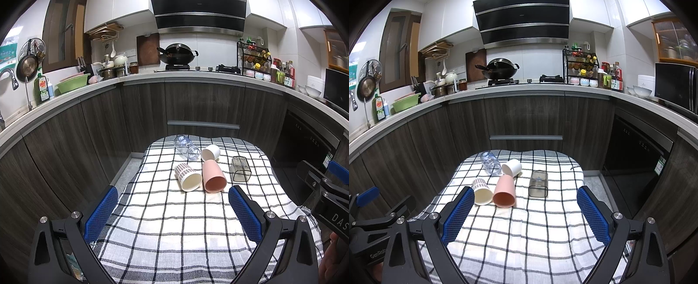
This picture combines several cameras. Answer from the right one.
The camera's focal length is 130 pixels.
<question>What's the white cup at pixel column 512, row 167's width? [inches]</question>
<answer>3.5 inches</answer>
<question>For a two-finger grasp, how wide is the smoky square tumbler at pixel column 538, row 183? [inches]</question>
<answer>2.8 inches</answer>
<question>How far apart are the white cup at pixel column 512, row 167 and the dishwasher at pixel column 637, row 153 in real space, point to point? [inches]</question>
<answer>26.7 inches</answer>
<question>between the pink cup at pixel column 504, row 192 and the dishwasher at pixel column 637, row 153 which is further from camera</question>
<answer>the dishwasher</answer>
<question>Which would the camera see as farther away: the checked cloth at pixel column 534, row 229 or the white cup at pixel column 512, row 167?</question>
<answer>the white cup</answer>
